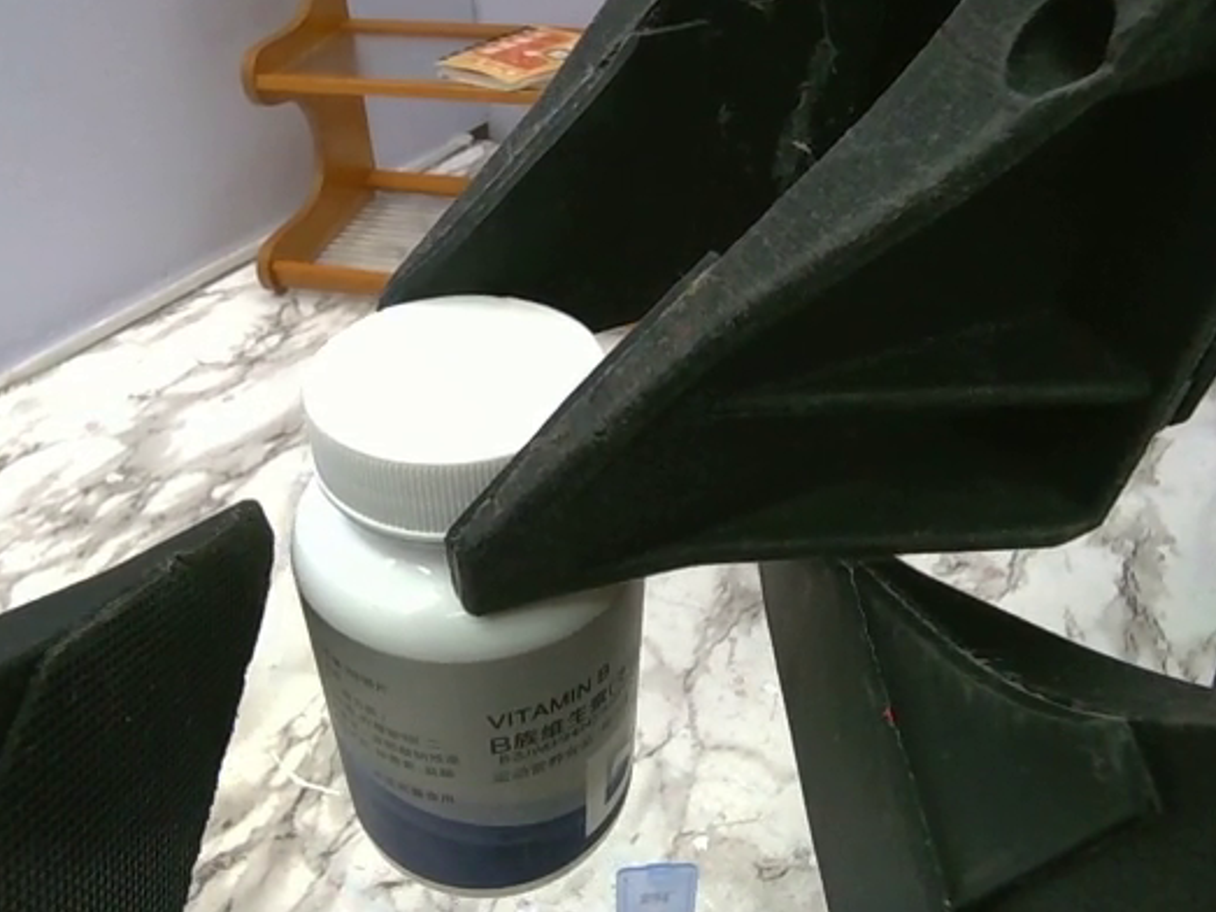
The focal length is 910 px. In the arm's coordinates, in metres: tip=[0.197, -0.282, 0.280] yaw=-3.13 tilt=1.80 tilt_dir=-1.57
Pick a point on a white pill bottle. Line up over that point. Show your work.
White pill bottle: pixel (482, 727)
Spot straight below the gripper: (515, 521)
Error right in the picture ~ -0.002 m
Error up in the picture ~ -0.039 m
Picture right, in the arm's axes = (cos(yaw), sin(yaw)) = (cos(-3.13), sin(-3.13)) = (-1.000, -0.012)
Picture up, in the arm's axes = (-sin(yaw), cos(yaw)) = (0.012, -1.000)
Move = error right * picture right + error up * picture up = -0.002 * (-1.000, -0.012) + (-0.039) * (0.012, -1.000) = (0.002, 0.039) m
Target = tip + move = (0.197, -0.282) + (0.002, 0.039) = (0.199, -0.243) m
Length of the move = sqrt(0.002**2 + 0.039**2) = 0.039 m
Lined up to begin with (within 0.02 m)? 0.039 >= 0.02, so no
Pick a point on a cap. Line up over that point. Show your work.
Cap: pixel (428, 394)
Spot straight below the gripper: (515, 521)
Error right in the picture ~ -0.006 m
Error up in the picture ~ -0.020 m (measured in the arm's xy plane; from this camera angle, the point appears above the landing spot)
Picture right, in the arm's axes = (cos(yaw), sin(yaw)) = (cos(-3.13), sin(-3.13)) = (-1.000, -0.012)
Picture up, in the arm's axes = (-sin(yaw), cos(yaw)) = (0.012, -1.000)
Move = error right * picture right + error up * picture up = -0.006 * (-1.000, -0.012) + (-0.020) * (0.012, -1.000) = (0.006, 0.020) m
Target = tip + move = (0.197, -0.282) + (0.006, 0.020) = (0.203, -0.262) m
Length of the move = sqrt(0.006**2 + 0.020**2) = 0.021 m
Lined up to begin with (within 0.02 m)? 0.021 >= 0.02, so no
